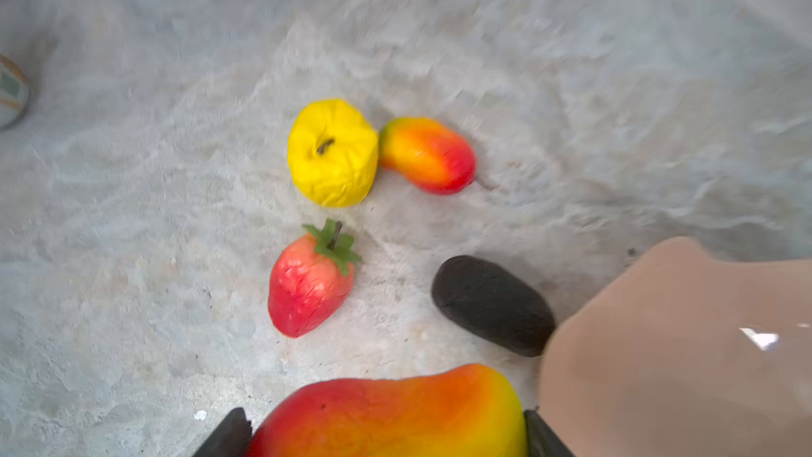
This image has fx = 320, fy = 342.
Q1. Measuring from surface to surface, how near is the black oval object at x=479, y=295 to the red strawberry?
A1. 0.056 meters

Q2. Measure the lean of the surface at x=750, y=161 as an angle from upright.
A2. 90°

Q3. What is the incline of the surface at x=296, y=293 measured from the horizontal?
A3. 29°

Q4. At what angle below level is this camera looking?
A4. 76°

